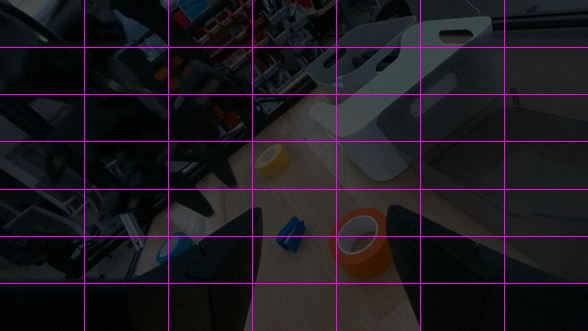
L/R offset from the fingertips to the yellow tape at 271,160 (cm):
5.2 to the left
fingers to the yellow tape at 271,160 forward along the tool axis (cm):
38.6
